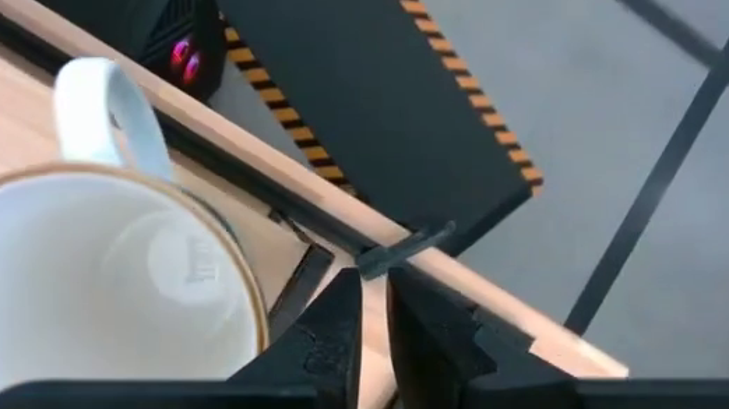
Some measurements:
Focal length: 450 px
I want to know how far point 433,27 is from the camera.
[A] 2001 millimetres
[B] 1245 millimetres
[B]
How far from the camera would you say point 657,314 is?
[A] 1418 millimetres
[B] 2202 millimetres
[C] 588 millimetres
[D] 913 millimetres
[A]
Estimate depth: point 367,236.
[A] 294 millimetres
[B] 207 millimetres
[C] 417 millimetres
[A]
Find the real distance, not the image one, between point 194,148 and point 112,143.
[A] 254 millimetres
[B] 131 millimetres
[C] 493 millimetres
[B]
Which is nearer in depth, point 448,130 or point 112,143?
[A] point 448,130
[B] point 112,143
[B]
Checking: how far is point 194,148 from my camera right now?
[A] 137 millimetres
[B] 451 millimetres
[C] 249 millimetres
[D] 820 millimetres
[C]
